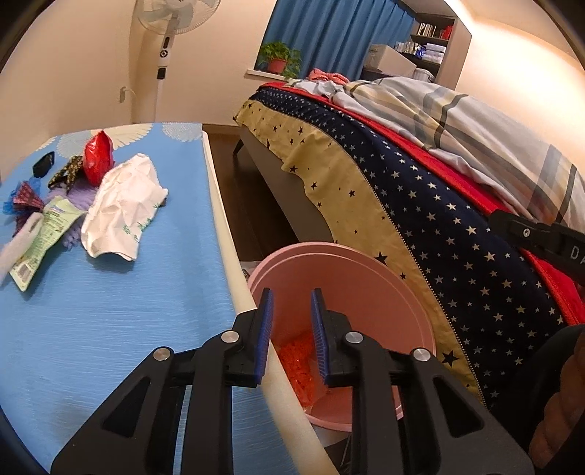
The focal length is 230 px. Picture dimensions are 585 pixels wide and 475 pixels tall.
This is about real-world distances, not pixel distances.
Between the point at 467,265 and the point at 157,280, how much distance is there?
328 millimetres

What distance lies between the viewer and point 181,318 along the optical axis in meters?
0.144

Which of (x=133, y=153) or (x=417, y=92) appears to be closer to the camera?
(x=133, y=153)

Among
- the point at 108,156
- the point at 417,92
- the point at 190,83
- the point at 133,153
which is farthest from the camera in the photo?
the point at 190,83

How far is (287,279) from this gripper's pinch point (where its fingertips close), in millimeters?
176

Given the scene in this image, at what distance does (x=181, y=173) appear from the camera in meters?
0.285

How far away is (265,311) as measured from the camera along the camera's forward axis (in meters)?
0.096

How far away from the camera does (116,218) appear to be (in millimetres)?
163

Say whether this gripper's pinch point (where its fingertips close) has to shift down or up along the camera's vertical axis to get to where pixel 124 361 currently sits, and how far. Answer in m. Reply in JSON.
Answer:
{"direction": "down", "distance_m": 0.048}

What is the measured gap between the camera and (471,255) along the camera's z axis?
20.6cm

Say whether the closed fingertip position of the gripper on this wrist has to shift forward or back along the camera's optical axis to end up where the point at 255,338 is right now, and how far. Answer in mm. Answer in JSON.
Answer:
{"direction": "back", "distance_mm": 53}

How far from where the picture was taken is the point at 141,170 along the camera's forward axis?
0.220 metres

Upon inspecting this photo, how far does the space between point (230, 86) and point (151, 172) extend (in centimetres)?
135.1

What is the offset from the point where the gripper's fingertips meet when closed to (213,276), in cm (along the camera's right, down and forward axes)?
(-6.4, -0.4, 4.4)

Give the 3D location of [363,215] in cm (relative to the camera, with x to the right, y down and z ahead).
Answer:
(11.9, -3.9, 36.4)

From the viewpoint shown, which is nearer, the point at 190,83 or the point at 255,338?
the point at 255,338

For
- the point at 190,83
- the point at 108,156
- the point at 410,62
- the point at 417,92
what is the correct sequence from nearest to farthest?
the point at 108,156 → the point at 417,92 → the point at 190,83 → the point at 410,62

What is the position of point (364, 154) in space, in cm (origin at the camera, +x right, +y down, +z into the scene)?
(12.3, -14.4, 35.5)

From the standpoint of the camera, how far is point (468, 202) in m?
0.223

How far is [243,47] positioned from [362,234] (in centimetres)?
144.2

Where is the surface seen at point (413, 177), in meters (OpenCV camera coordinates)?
(0.165, -0.083, 0.269)

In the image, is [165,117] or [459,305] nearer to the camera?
[459,305]

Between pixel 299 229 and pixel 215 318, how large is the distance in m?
0.435

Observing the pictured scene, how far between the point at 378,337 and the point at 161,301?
1.057ft

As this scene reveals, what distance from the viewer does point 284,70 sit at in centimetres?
144.7

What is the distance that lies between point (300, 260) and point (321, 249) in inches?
1.36

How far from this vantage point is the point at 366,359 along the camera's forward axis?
0.064 m
